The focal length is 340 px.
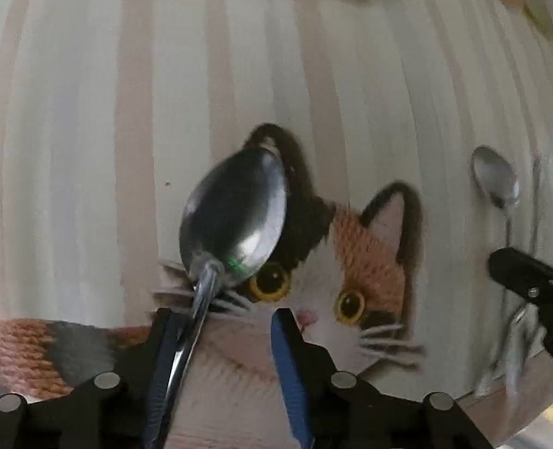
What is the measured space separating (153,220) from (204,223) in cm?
2.1

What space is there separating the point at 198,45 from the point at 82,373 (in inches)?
5.95

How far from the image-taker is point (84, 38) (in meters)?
0.115

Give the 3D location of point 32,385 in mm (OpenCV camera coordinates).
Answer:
(-102, 70, 102)

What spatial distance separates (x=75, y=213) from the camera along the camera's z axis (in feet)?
0.376

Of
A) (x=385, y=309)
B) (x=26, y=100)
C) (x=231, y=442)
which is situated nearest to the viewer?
(x=26, y=100)

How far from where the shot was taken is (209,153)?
0.131 metres

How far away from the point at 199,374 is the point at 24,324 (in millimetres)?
79

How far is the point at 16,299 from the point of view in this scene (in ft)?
0.345

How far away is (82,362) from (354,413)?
0.352 ft

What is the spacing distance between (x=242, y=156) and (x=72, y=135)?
72 mm

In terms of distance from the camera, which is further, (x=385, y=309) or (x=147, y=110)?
(x=385, y=309)

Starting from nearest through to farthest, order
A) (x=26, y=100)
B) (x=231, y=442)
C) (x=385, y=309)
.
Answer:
1. (x=26, y=100)
2. (x=231, y=442)
3. (x=385, y=309)

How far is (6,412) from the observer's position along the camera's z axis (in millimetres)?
50

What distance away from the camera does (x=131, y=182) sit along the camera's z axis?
122mm

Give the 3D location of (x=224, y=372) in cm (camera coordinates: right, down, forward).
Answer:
(-2.0, 6.2, 12.9)

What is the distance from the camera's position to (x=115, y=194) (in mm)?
120

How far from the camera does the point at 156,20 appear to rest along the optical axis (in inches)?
4.93

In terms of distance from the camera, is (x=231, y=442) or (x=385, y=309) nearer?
(x=231, y=442)

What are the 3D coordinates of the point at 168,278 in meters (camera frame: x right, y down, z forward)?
(-0.042, 0.021, 0.124)

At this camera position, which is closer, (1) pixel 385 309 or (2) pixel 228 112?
(2) pixel 228 112

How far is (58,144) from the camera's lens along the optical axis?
0.370ft

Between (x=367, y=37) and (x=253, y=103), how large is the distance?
0.083m
